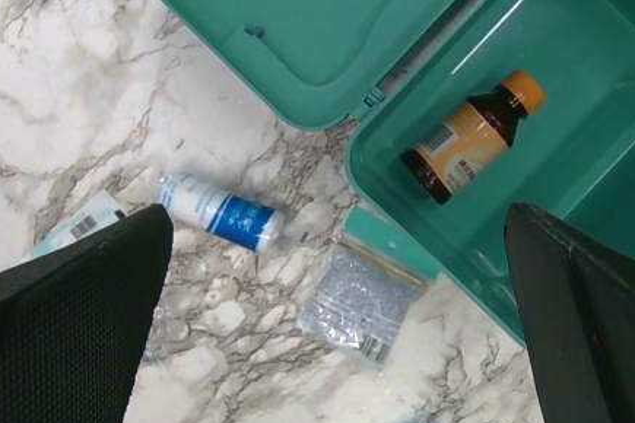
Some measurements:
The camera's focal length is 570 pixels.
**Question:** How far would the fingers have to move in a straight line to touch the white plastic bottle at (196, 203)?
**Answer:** The gap is 0.249 meters.

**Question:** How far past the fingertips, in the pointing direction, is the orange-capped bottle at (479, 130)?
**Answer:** 0.157 meters ahead.

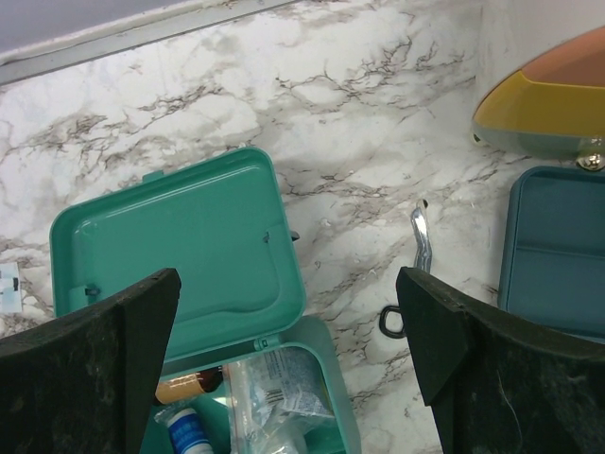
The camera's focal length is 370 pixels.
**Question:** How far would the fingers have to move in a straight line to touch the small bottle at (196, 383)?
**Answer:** The gap is 0.268 meters.

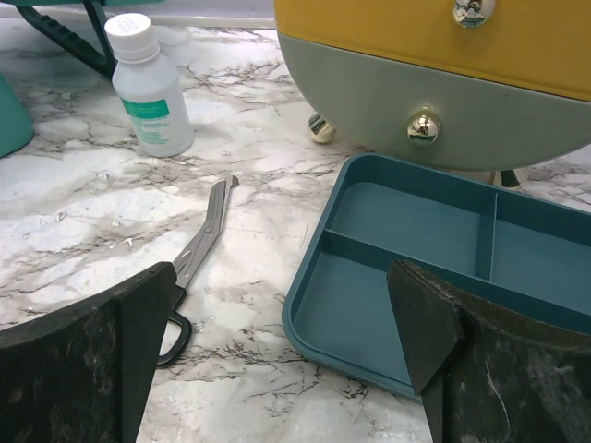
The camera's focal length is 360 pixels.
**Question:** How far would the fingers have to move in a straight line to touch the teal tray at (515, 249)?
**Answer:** The gap is 0.194 meters.

